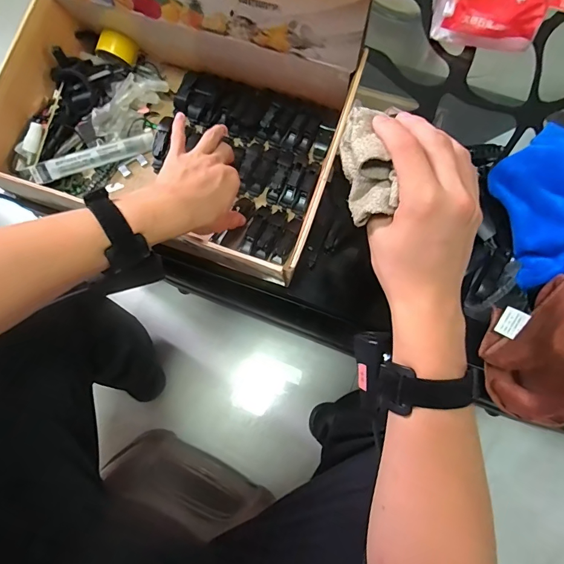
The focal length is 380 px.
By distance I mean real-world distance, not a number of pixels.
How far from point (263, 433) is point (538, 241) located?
25.78 inches

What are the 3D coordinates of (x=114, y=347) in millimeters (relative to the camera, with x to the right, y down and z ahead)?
(-249, 98, 561)

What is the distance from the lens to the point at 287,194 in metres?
0.52

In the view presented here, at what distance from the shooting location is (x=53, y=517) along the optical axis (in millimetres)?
383

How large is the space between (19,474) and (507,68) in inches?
32.84

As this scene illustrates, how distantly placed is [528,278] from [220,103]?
0.47m

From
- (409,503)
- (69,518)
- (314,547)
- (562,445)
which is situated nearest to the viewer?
(409,503)

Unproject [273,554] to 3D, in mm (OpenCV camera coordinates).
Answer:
(-8, 264, 364)

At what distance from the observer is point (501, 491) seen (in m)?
0.84

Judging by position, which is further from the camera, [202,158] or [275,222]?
[275,222]

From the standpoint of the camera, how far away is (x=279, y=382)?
2.871 ft

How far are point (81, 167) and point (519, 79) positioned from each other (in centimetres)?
65.5

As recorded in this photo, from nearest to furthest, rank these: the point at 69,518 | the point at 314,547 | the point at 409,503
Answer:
the point at 409,503 < the point at 314,547 < the point at 69,518

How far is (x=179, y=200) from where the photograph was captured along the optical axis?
0.35m

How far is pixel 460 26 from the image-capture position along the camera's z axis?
0.59 m

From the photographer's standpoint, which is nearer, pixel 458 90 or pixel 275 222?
pixel 275 222

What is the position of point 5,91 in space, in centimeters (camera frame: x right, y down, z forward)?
(-35.3, -24.2, 48.6)

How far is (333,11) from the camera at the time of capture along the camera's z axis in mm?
384

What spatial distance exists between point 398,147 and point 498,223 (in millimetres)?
305

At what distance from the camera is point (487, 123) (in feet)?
2.52

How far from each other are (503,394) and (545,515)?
0.58m

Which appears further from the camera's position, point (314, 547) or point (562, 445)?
point (562, 445)

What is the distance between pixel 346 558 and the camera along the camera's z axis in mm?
332
